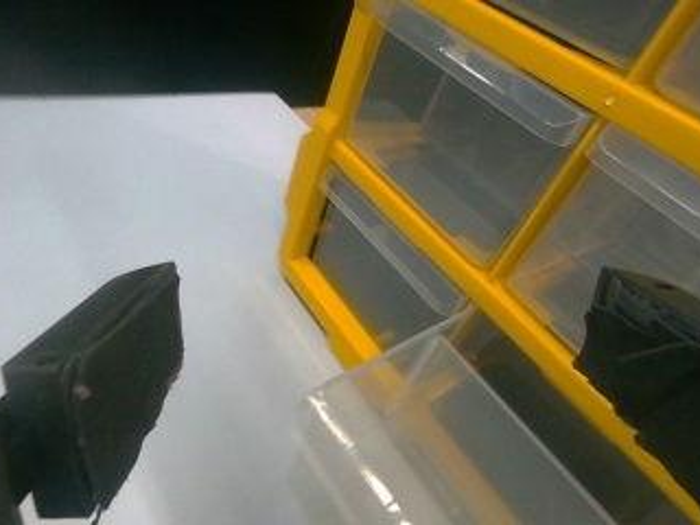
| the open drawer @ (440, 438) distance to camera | 243 mm |
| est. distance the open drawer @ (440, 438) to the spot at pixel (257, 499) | 97 mm |
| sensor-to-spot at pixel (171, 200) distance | 378 mm |
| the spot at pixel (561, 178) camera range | 183 mm |
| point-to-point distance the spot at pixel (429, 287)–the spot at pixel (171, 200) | 238 mm |
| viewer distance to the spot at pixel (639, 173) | 158 mm |
